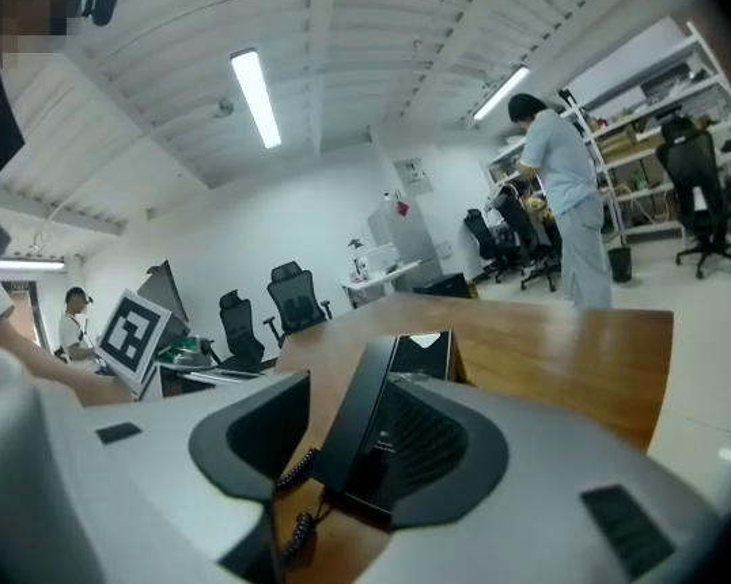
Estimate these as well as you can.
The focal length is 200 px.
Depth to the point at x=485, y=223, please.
286.3 centimetres
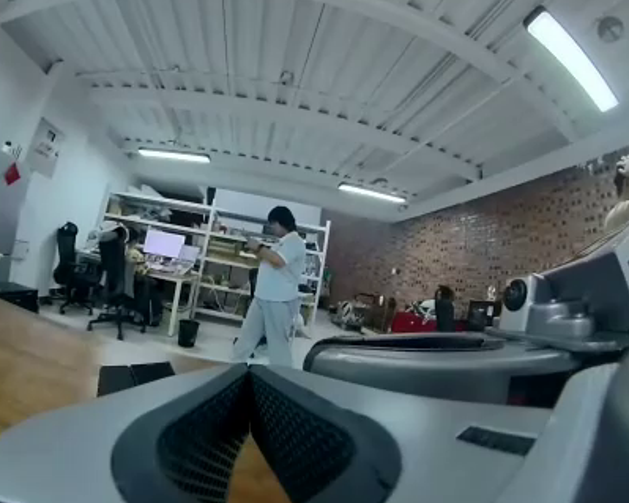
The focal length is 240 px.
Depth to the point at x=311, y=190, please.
422.8 centimetres
